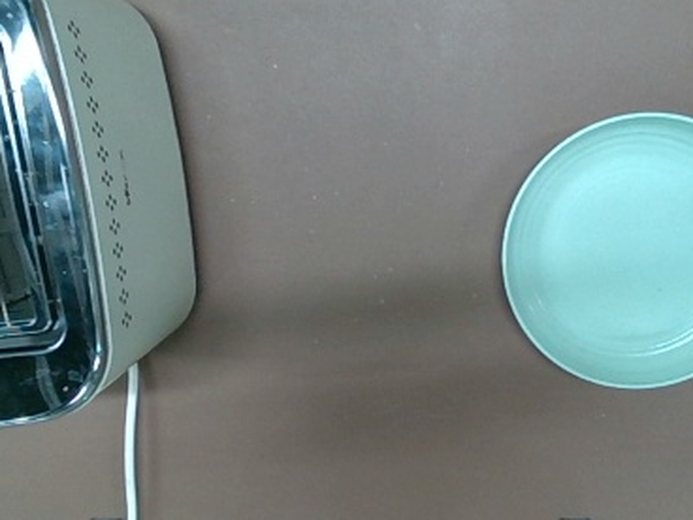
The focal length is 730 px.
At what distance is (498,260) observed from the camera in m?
0.54

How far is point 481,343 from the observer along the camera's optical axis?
1.809 feet

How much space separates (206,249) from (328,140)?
4.89 inches

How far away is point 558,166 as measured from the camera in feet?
1.68

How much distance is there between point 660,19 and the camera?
49.6cm

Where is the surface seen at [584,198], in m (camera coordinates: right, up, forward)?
(0.173, 0.044, 0.519)

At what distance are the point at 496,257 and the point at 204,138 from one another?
9.15 inches

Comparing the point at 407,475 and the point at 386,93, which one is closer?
the point at 386,93

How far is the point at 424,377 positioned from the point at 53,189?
0.31 m

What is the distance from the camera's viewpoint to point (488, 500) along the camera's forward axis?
0.57 m

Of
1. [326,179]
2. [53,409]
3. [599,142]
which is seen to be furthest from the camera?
[326,179]

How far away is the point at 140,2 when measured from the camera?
530mm

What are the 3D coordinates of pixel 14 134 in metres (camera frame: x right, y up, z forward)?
(-0.163, 0.062, 0.368)

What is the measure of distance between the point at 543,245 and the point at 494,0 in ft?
0.58

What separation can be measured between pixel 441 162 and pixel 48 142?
10.67 inches

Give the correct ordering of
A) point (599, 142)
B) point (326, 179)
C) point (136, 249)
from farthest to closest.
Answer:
point (326, 179) → point (599, 142) → point (136, 249)

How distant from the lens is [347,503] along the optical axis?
0.59 meters

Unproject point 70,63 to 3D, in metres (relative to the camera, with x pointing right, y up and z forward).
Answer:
(-0.141, 0.101, 0.381)

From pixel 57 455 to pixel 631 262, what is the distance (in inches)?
18.68

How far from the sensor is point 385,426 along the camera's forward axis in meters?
0.57

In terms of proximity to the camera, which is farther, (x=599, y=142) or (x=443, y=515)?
(x=443, y=515)

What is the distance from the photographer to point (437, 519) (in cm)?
58.1

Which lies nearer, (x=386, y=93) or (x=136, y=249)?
(x=136, y=249)
